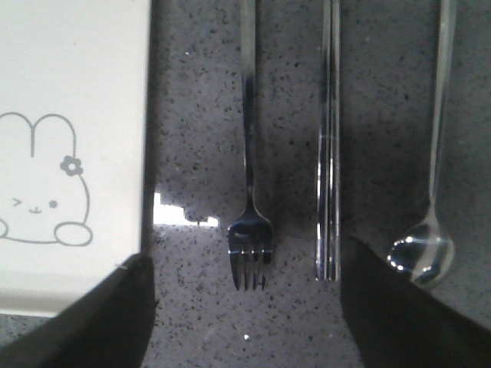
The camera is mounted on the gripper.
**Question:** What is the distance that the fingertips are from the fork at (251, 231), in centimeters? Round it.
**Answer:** ~9 cm

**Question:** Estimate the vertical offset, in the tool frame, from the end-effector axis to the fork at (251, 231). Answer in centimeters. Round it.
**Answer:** 3 cm down

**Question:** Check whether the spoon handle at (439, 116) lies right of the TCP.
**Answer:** yes

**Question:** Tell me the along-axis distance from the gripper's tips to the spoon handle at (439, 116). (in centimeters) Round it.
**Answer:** ~11 cm

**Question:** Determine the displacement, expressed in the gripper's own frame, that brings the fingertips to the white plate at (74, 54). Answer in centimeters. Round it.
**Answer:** 9 cm left, 6 cm up and 11 cm forward

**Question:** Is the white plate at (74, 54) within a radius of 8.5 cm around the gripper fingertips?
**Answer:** no

